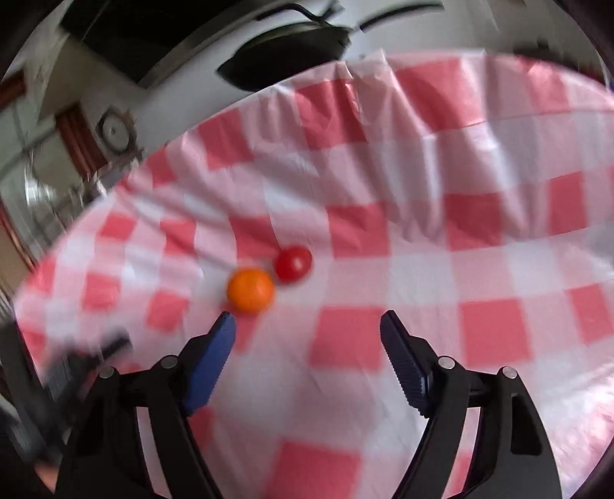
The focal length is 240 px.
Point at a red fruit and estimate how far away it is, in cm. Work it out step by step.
Pixel: (292, 264)
Edge pixels: (275, 272), (311, 254)
Span in pixels = sqrt((311 - 275)**2 + (272 - 254)**2) = 40 px
Actual span ~ 3.8 cm
Depth = focal length * actual span / span in pixels = 240 * 3.8 / 40 = 22.8 cm
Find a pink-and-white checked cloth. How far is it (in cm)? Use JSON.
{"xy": [446, 189], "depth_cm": 17.0}
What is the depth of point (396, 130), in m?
0.150
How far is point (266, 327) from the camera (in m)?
0.201
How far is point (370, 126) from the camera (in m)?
0.155
